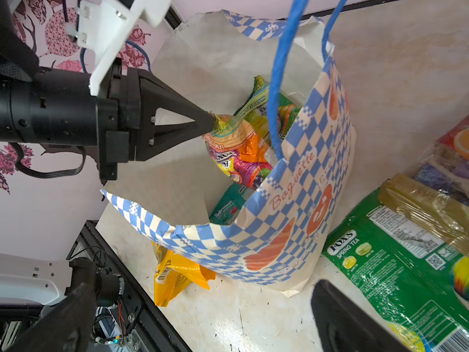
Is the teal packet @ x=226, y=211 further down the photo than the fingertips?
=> No.
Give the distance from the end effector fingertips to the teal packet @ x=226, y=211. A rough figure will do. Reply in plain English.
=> It's 13 inches.
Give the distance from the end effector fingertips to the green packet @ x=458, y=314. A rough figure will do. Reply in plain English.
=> It's 12 inches.
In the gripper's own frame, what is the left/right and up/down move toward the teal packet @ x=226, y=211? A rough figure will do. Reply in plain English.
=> Move 2 inches to the right and 7 inches down.
